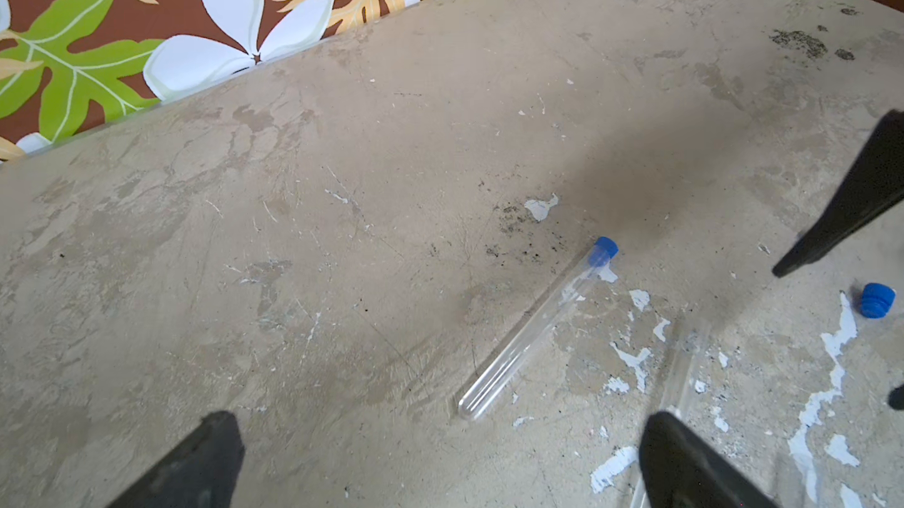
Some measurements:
Lining my fingers up with the test tube @ <579, 278> takes a sideways move of 0.102 metres to the right.
The forward distance from the fingertips along the tool axis to the test tube @ <579, 278> is 0.190 metres.
The Euclidean distance from the gripper fingertips to the blue stopper @ <875, 296> is 0.350 metres.
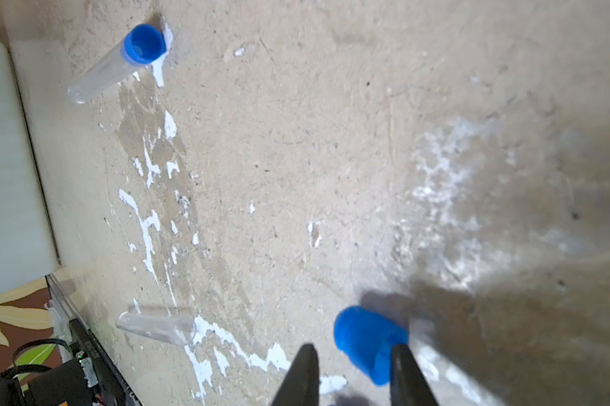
Lining my fingers up with the blue stopper @ <368, 334> takes a sideways move of 0.004 metres to the right.
The forward distance from the fingertips along the tool axis to the blue stopper @ <368, 334> is 0.008 metres.
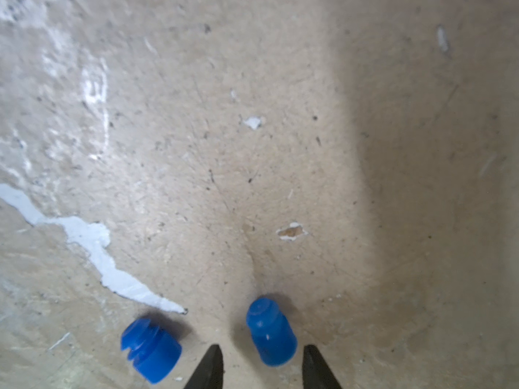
Lining my fingers up with the blue stopper @ <274, 338> takes a sideways move of 0.004 metres to the right.
